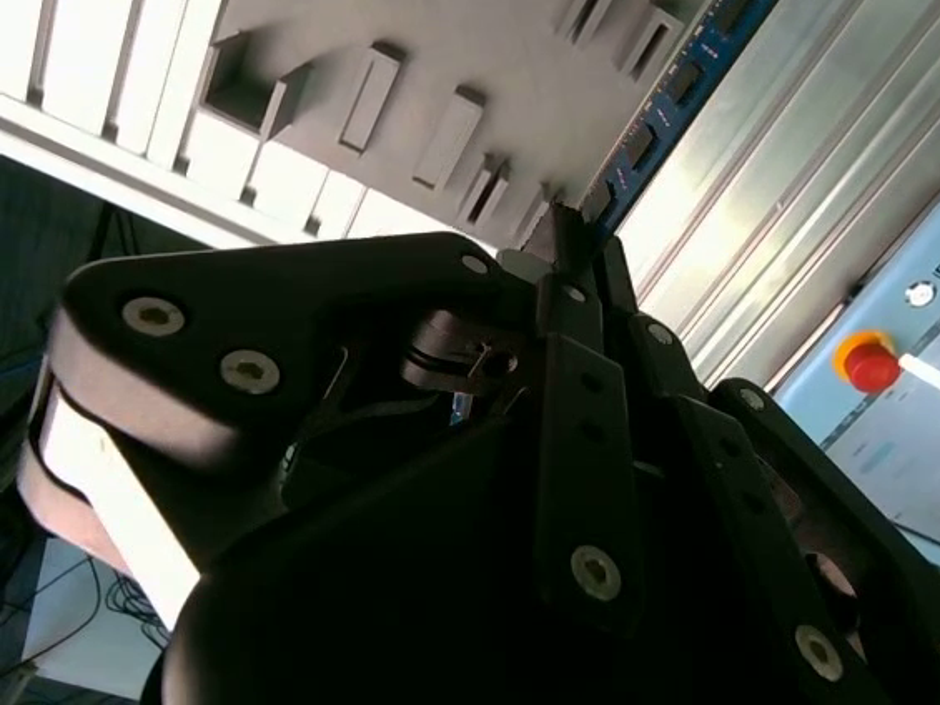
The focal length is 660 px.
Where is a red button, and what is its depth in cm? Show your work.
Pixel: (874, 371)
Endpoints: (857, 346), (885, 387)
Size in pixels = sqrt((885 - 857)^2 + (387 - 346)^2) = 50 px
Physical size ≈ 2.9 cm
Distance from the camera = focal length * physical size / size in pixels = 660 * 2.9 / 50 = 38.3 cm
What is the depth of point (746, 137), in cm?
36.6
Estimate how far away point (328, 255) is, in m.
0.099
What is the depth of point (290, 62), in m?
0.340
